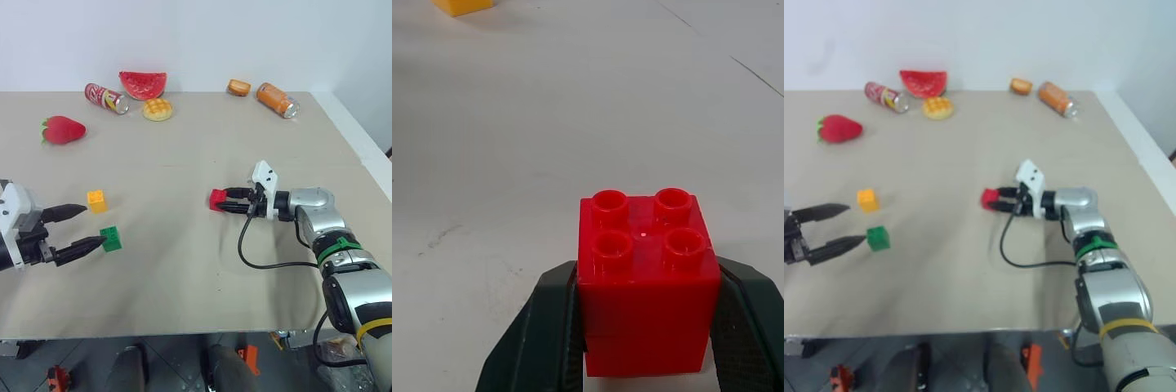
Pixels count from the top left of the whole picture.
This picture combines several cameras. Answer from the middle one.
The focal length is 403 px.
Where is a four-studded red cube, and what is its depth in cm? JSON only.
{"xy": [648, 280], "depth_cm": 7.8}
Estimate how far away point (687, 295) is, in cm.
8.0
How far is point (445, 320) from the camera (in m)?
0.121
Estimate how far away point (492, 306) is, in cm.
12.5
